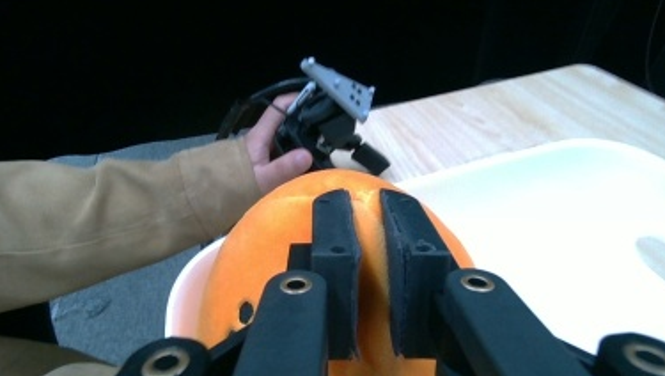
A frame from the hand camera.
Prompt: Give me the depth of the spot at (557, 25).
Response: 1482mm, roughly.

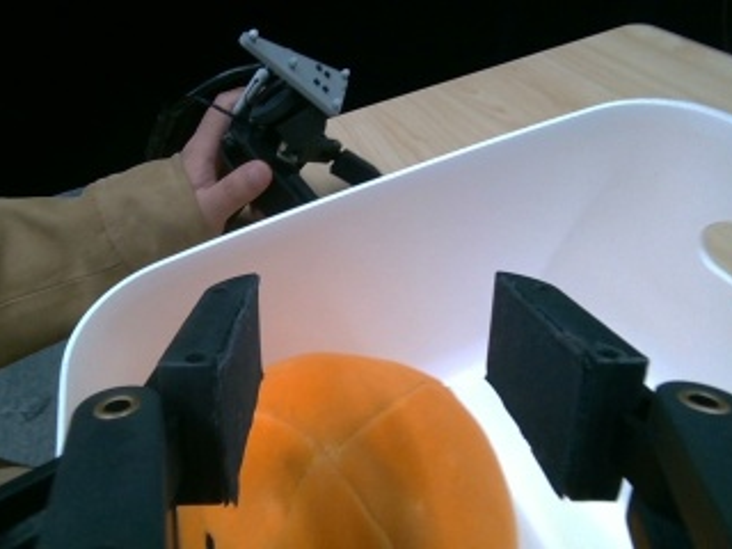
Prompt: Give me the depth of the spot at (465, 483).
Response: 141mm, roughly.

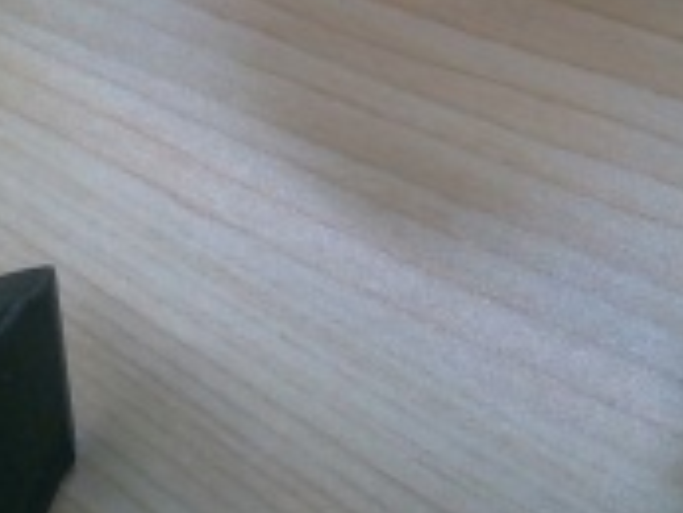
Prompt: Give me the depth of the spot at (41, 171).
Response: 122mm, roughly.

